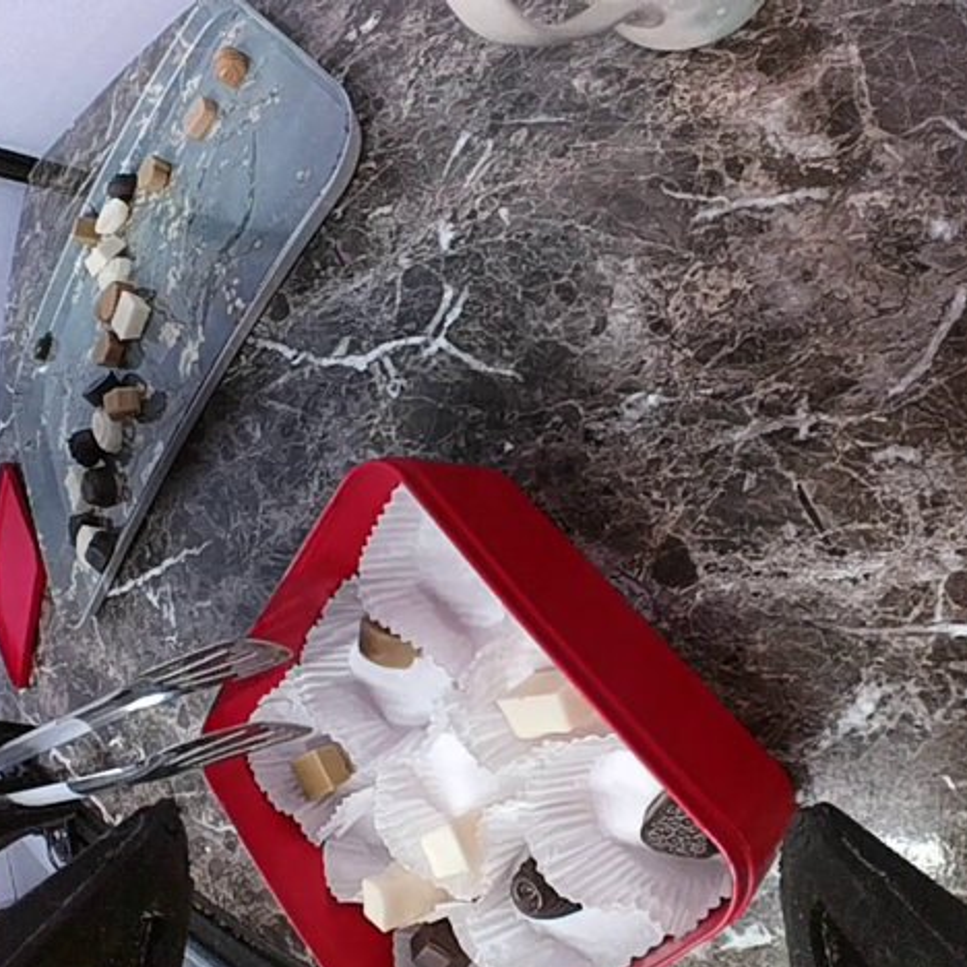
Input: Which way, right or left, is the correct direction to pan the camera to centre the tray at pixel (215,238)?
Output: left
Input: A hand reaching in from which edge of the photo is more likely to knock the tray at pixel (215,238), left or right?
Output: left
